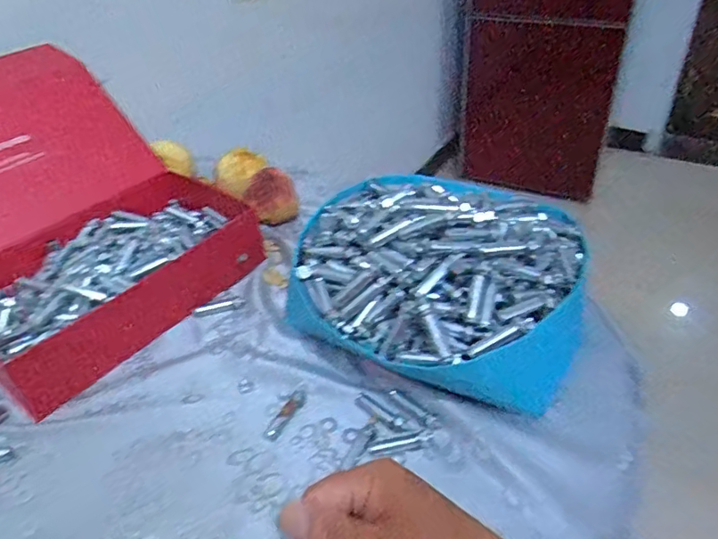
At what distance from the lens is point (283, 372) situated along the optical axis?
0.544 meters

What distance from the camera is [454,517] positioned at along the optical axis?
315 millimetres

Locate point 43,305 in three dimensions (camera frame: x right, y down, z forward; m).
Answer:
(-0.315, 0.035, 0.551)

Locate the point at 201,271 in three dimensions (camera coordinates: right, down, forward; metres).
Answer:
(-0.182, 0.002, 0.637)

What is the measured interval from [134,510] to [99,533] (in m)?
0.028

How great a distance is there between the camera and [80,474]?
0.472m

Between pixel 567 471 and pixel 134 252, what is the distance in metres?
0.487

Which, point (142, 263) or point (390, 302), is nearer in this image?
point (390, 302)

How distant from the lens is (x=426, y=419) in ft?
1.586

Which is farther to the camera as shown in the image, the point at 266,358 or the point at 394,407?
the point at 266,358

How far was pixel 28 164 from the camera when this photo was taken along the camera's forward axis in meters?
0.645

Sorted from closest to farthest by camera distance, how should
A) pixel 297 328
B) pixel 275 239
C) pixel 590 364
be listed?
pixel 590 364, pixel 297 328, pixel 275 239

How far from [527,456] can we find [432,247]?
193mm

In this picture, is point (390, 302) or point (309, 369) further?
point (309, 369)

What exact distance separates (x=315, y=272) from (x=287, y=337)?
0.100 m

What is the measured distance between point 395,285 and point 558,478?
0.208 m

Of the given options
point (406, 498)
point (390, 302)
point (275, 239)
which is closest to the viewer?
point (406, 498)

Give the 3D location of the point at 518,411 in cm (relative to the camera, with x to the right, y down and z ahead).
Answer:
(14.3, 12.7, 48.9)

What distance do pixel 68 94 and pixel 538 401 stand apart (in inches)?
25.98

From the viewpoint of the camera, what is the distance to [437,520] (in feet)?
1.008

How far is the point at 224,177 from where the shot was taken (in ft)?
2.470

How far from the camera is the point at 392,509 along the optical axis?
305mm

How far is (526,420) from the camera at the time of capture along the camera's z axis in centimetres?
48.5
